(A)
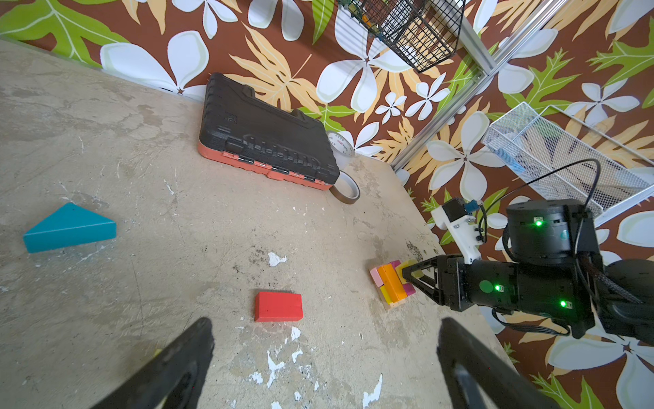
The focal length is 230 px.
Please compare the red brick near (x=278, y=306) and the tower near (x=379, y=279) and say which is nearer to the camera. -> The red brick
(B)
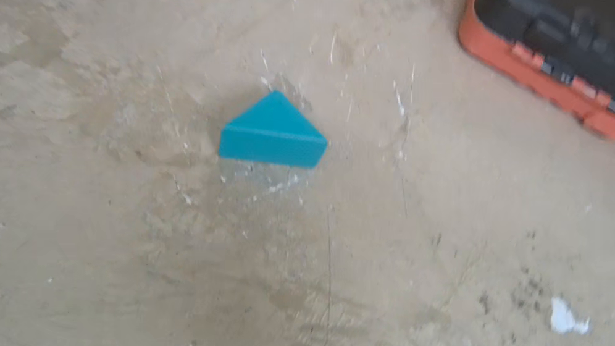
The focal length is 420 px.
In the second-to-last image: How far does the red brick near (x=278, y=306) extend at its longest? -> 6.2 cm
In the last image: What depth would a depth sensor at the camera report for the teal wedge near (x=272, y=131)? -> 22.1 cm
